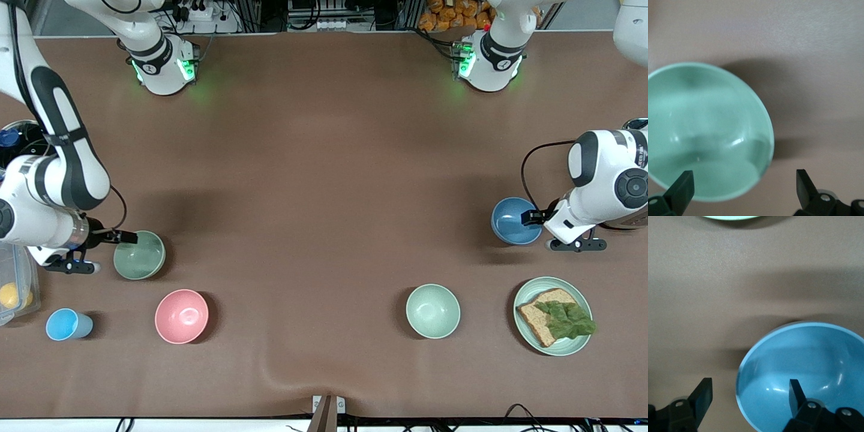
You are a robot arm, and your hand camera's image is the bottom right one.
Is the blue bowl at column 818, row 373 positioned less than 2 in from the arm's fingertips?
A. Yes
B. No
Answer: B
